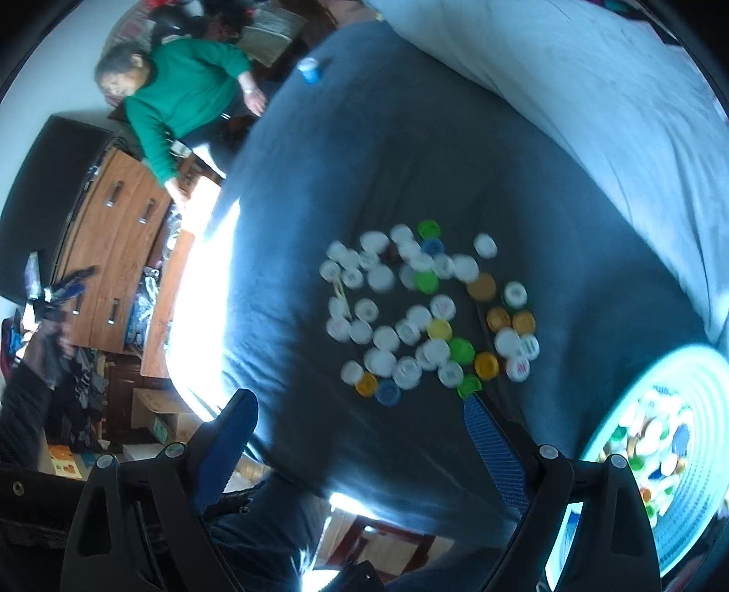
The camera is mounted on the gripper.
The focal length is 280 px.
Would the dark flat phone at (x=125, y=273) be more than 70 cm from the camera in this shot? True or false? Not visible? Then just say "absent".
absent
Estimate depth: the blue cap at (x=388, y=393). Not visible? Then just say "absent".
About 36.2 cm.
